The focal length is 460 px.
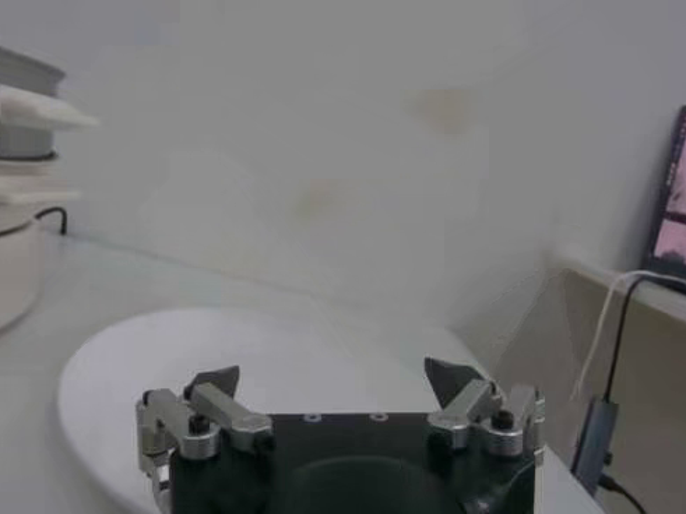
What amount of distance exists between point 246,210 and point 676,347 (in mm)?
665

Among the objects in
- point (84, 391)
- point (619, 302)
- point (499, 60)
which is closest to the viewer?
point (84, 391)

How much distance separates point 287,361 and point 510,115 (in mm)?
487

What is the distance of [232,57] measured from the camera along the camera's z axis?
2.088 ft

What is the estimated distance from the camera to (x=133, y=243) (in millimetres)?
676

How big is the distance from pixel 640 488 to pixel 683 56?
25.78 inches

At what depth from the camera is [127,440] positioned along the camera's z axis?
270 millimetres

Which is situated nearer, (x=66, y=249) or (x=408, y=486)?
(x=408, y=486)

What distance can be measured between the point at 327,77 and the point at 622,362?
0.60 meters

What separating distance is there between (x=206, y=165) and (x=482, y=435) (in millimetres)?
597

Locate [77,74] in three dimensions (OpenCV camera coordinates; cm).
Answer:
(-38.3, -26.3, 63.9)

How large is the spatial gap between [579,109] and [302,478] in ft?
2.36

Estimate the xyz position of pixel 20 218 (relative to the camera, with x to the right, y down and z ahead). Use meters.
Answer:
(-0.265, -0.032, 0.359)

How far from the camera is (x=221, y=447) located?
14.3 centimetres

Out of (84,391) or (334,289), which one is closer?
(84,391)

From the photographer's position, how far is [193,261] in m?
0.69

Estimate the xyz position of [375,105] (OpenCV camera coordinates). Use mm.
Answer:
(44, -216, 665)

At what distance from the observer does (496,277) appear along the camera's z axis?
73.4 cm

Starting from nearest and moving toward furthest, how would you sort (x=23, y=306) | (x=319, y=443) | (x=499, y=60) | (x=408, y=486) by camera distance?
(x=408, y=486) → (x=319, y=443) → (x=23, y=306) → (x=499, y=60)

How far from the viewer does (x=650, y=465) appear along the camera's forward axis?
740mm

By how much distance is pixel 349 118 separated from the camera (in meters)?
0.67

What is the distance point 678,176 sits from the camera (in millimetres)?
703

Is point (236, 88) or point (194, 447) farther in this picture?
point (236, 88)
